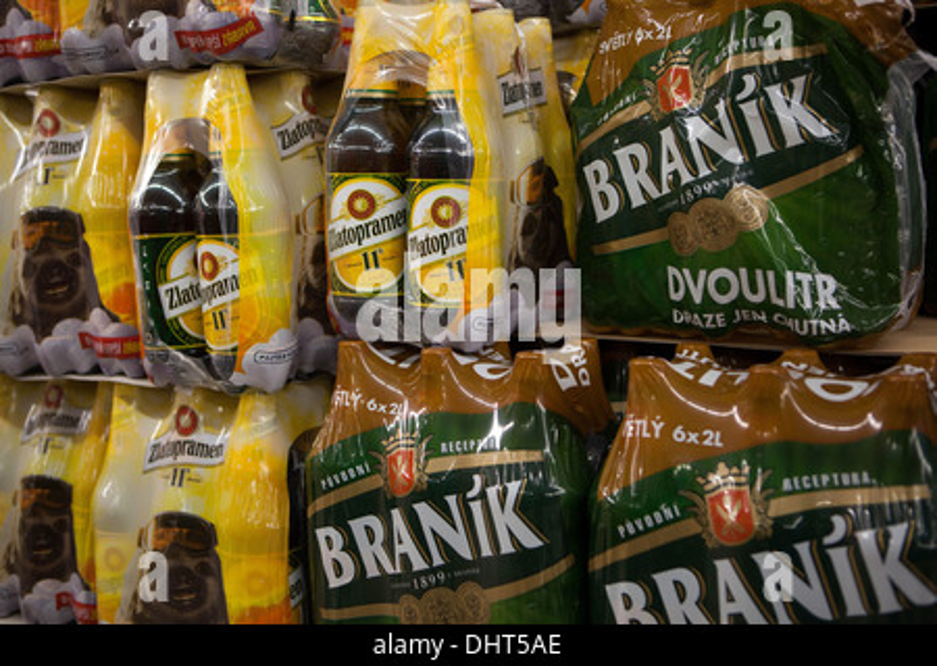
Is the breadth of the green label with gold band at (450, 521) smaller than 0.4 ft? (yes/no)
no
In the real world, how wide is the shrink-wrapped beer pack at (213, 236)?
0.5 ft
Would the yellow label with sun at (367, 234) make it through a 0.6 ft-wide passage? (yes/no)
yes
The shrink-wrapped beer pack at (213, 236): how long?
1.1 ft
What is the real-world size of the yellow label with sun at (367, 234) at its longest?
0.4 ft
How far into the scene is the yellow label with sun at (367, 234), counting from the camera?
4.5 ft
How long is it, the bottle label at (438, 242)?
0.4 ft
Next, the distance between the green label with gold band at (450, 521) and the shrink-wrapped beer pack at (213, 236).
1.3 ft
